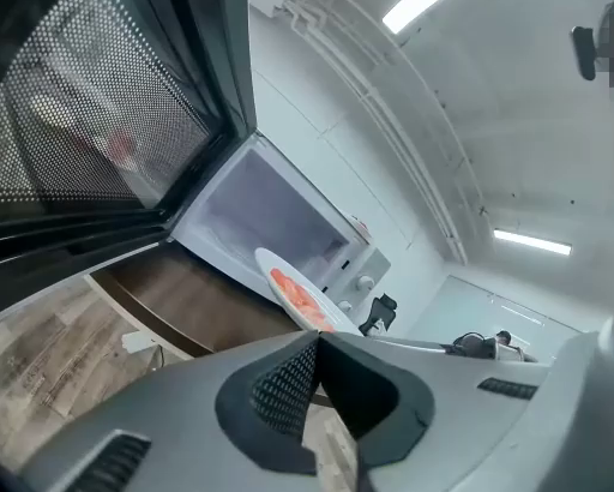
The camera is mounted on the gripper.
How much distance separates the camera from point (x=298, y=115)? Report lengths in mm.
2046 mm
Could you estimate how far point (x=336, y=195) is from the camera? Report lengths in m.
2.473 m
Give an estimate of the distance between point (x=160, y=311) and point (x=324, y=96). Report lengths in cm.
287.0 cm
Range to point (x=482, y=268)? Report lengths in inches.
111.1 in
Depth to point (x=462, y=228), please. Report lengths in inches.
115.2 in
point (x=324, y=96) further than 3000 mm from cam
nope
